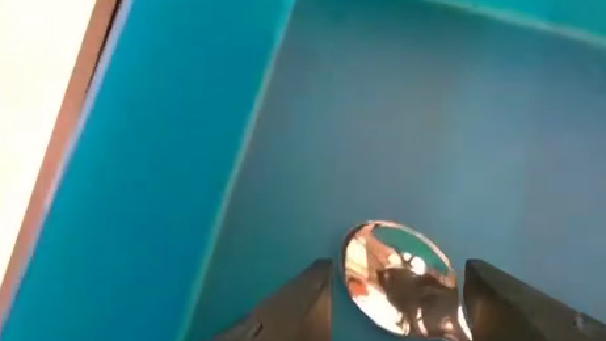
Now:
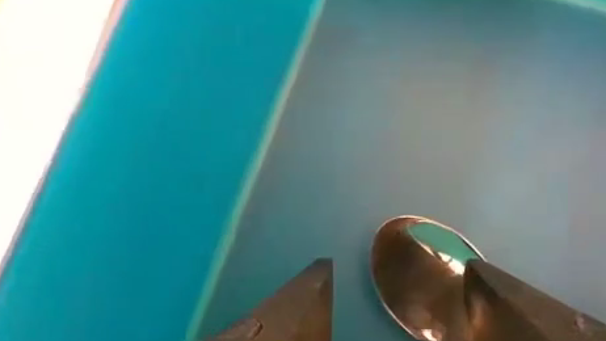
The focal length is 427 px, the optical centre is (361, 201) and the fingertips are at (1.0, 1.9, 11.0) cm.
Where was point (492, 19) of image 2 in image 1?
[442, 37]
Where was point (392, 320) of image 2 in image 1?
[363, 315]
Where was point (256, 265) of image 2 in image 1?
[239, 267]
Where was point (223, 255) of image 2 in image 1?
[208, 257]
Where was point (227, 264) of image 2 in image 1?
[212, 266]
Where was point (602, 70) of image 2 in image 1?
[541, 81]
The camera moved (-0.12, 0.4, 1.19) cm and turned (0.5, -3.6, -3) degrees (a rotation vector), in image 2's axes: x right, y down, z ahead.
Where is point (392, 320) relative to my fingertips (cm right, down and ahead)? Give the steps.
Same point in image 1: (363, 315)
Lens distortion: small
Corrected for the turn = (363, 315) rotated by (-0.5, 3.6, 3) degrees = (384, 320)
Disparity in x = 384 − 392 = -8 px, too small to triangulate
Depth by eye ≈ 12.1 cm
Right of the camera = (x − centre x) × depth / focal length = (392 − 361) × 12.1 / 427 = 0.9 cm
Down from the camera = (y − centre y) × depth / focal length = (320 − 201) × 12.1 / 427 = 3.4 cm
Offset = (right, down, depth) − fingertips = (0.9, 3.4, 12.1) − (1.0, 1.9, 11.0) = (-0.1, 1.5, 1.1) cm
Between the fingers? maybe
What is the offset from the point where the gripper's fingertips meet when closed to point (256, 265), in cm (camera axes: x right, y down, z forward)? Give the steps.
Same point in image 1: (239, 267)
Lens distortion: small
Corrected for the turn = (239, 267) rotated by (-0.5, 3.6, 3) degrees = (264, 264)
Disparity in x = 264 − 256 = 8 px, too small to triangulate
Depth by eye ≈ 12.5 cm
Right of the camera = (x − centre x) × depth / focal length = (256 − 361) × 12.5 / 427 = -3.1 cm
Down from the camera = (y − centre y) × depth / focal length = (265 − 201) × 12.5 / 427 = 1.9 cm
Offset = (right, down, depth) − fingertips = (-3.1, 1.9, 12.5) − (1.0, 1.9, 11.0) = (-4.1, 0.0, 1.5) cm
Between the fingers? maybe
